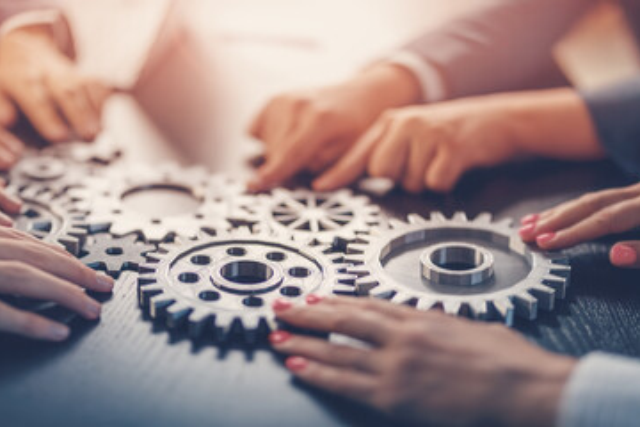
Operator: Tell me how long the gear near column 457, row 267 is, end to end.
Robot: Roughly 0.135 m at its longest.
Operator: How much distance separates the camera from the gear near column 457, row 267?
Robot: It's about 0.782 m away.
